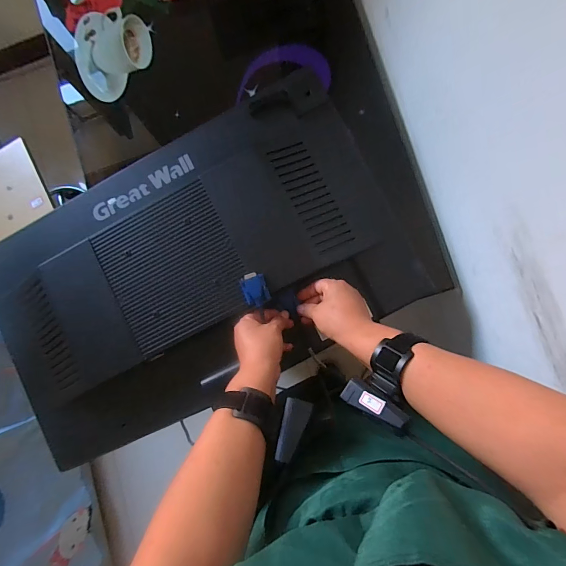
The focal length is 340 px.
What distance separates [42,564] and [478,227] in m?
1.34

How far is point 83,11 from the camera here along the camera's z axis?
613 millimetres

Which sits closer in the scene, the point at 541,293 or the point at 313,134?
the point at 541,293

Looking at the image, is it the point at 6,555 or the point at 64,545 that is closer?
the point at 6,555

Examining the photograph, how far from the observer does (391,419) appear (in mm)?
341

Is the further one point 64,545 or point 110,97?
point 64,545

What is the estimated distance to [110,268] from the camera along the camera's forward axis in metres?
0.49

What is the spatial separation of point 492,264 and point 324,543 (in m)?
0.38

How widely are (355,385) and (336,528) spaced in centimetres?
14.7

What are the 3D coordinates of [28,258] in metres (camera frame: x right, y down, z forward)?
(-0.406, -0.039, 0.520)

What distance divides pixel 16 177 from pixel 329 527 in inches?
43.53

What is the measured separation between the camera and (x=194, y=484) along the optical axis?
0.954 ft

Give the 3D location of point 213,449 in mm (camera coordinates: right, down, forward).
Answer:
(-67, 160, 318)

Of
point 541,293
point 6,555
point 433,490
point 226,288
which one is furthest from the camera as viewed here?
point 6,555

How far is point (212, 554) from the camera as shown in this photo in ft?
0.83

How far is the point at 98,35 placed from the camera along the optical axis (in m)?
0.61

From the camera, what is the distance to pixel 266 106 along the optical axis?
541 mm

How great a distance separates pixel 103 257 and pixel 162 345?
0.524ft

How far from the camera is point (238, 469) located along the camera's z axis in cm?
31.0

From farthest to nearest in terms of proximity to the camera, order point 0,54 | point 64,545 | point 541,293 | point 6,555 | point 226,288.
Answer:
1. point 0,54
2. point 64,545
3. point 6,555
4. point 226,288
5. point 541,293

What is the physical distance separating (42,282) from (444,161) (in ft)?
2.02

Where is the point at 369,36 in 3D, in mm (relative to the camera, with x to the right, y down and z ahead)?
(141, -406, 597)

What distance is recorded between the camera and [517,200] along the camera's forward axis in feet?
1.26
